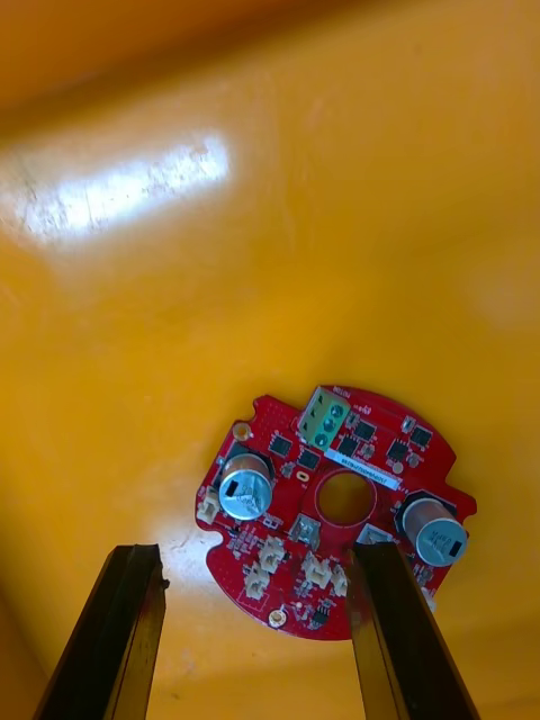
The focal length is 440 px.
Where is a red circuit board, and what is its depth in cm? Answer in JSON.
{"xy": [293, 488], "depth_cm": 14.9}
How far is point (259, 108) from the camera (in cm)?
12.9
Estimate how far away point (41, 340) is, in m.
0.150
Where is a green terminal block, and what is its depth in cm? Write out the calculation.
Position in the image: (323, 416)
Opposite edges: (310, 443), (335, 395)
Apparent size = √((335 - 310)² + (443 - 395)²) = 54 px
True size ≈ 1.8 cm
Distance = focal length × true size / apparent size = 440 × 1.8 / 54 = 14.7 cm
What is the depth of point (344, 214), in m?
0.135
